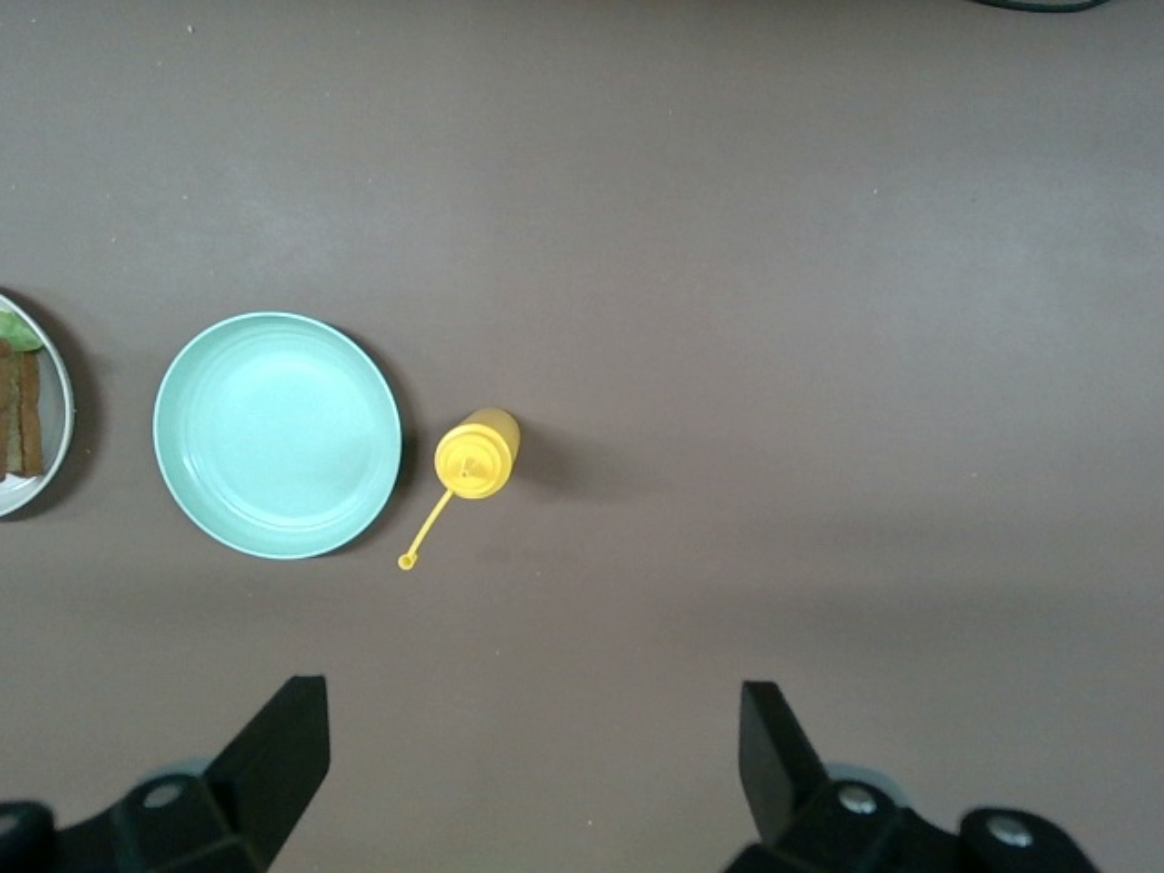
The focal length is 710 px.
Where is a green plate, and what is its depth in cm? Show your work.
Pixel: (277, 419)
Edges: (153, 435), (401, 435)
Size in pixels = 401 - 153 = 248 px
Physical size ~ 19.9 cm
Depth = focal length * physical size / size in pixels = 710 * 19.9 / 248 = 57.0 cm
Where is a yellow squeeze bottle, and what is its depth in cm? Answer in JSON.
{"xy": [475, 459], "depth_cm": 43.1}
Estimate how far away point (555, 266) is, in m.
0.559
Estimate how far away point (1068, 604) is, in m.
0.594
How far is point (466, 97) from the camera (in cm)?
54.2
